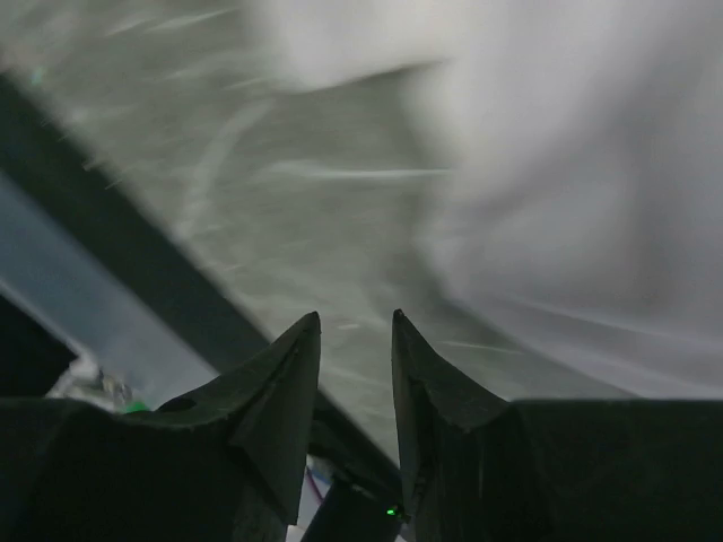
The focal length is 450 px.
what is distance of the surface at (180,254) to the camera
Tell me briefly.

Approximately 9.0 in.

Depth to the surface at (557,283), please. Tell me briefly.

Somewhere near 5.0 in.

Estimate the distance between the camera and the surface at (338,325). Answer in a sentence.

That's 8.0 in.

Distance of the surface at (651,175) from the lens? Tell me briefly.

Close to 3.7 in.

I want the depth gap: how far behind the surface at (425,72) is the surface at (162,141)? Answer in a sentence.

It's 2.6 in deeper.

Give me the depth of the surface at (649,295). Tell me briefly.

Roughly 4.5 in from the viewpoint.

